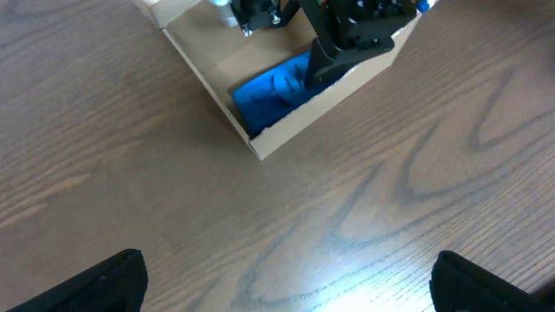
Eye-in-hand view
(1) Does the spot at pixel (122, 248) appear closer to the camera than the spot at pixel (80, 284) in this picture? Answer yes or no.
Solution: no
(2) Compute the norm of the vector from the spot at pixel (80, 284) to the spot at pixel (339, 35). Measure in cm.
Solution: 18.0 centimeters
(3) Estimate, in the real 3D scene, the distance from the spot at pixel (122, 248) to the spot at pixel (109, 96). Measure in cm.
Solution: 18.4 centimeters
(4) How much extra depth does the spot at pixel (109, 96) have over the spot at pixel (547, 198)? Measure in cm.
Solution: 6.0 centimeters
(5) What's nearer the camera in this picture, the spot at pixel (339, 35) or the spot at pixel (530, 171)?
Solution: the spot at pixel (339, 35)
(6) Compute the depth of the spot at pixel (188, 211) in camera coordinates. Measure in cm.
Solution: 35.3 centimeters
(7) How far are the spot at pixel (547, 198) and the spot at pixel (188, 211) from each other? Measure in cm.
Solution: 39.5 centimeters
